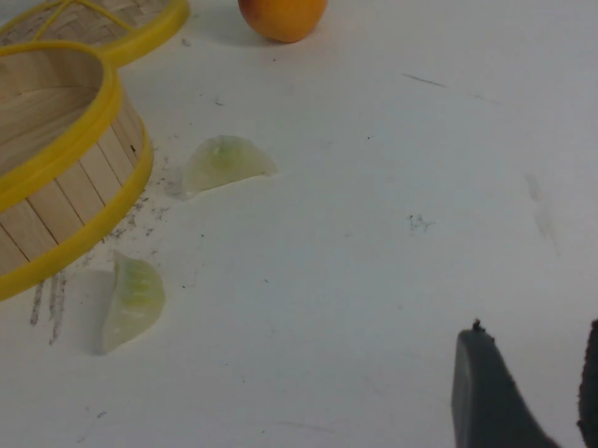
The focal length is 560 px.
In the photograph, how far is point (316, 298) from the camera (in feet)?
0.955

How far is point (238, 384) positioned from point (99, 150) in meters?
0.176

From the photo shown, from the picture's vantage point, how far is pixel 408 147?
14.50 inches

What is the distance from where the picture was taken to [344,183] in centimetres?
35.5

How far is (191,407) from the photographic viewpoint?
0.259 metres

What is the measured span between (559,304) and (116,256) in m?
0.230

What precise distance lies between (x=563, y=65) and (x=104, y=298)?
34.5cm

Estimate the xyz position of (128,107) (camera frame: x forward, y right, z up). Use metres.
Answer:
(0.398, -0.118, 0.081)

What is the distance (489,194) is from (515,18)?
8.66 inches

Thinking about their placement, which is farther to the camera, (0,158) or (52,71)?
(52,71)

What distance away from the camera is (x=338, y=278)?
11.71 inches

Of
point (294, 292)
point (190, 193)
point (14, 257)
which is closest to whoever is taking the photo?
point (294, 292)

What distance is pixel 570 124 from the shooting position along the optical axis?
350mm

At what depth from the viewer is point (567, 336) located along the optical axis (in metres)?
0.244

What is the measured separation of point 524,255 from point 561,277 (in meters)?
0.021

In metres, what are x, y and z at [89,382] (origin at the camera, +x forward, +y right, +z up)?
(0.282, -0.103, -0.079)

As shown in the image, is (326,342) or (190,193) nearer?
(326,342)

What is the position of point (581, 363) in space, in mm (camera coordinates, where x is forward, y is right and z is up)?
(233, 118, -59)

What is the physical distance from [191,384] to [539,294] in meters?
0.170

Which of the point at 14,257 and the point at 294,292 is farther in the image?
the point at 14,257

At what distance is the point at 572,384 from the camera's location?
0.228 meters

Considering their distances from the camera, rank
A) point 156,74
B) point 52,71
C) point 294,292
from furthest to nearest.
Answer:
point 156,74 → point 52,71 → point 294,292

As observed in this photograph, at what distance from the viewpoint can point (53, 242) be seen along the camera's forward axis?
0.340 meters
